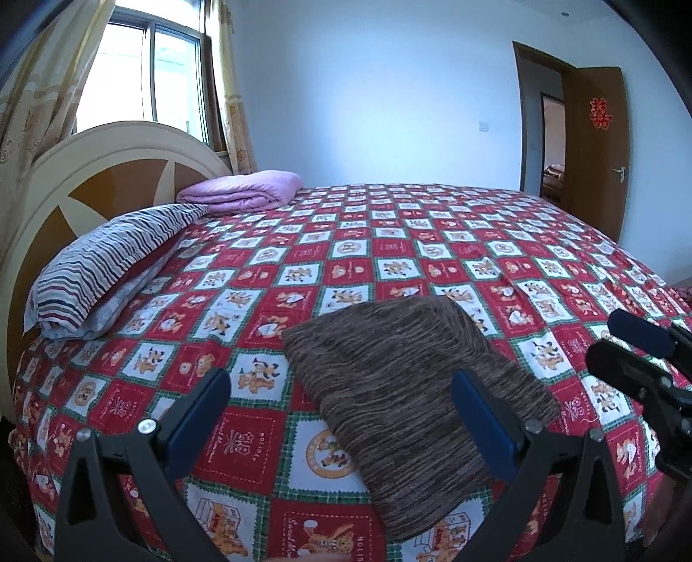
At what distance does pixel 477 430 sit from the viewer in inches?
3.06

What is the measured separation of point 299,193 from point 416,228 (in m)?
0.820

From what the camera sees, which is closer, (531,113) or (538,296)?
(538,296)

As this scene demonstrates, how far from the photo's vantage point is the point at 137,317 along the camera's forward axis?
0.414m

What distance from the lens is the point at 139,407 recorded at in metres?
0.239

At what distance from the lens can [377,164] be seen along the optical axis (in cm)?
202.0

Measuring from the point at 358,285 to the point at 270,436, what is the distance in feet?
1.004

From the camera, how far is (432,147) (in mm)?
1929

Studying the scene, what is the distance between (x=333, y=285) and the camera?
482 mm

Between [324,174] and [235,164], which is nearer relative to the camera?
[235,164]

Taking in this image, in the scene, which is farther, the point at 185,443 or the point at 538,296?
the point at 538,296

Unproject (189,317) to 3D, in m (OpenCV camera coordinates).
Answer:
(-0.256, 0.040, 0.405)

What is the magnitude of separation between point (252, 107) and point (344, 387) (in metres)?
2.355

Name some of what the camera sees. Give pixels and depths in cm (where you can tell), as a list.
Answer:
- red checked bedspread (389, 242): 60.6 cm
- brown striped knit garment (402, 389): 23.9 cm
- cream headboard (87, 173)
- folded purple blanket (242, 190): 99.4 cm
- striped pillow (113, 268): 39.7 cm
- brown door (597, 143)

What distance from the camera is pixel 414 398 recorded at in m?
0.228

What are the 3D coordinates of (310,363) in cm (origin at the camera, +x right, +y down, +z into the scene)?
(-2.8, 7.1, 26.6)

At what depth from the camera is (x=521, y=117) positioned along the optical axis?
1.655 meters

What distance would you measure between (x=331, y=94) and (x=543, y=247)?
6.576ft
